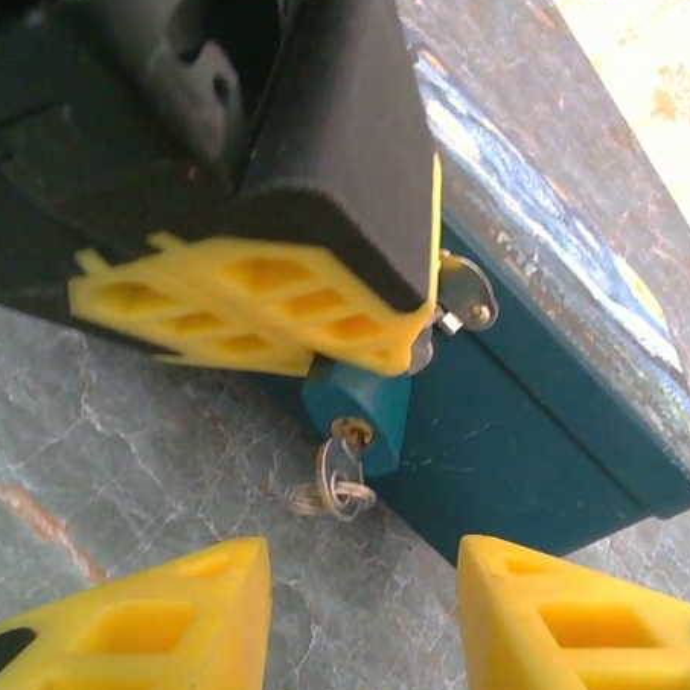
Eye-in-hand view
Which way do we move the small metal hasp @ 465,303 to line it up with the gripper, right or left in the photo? left
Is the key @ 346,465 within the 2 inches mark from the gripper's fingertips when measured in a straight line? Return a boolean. true
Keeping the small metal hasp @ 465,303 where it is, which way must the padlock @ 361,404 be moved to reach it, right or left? right
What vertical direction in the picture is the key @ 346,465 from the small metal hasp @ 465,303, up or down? down
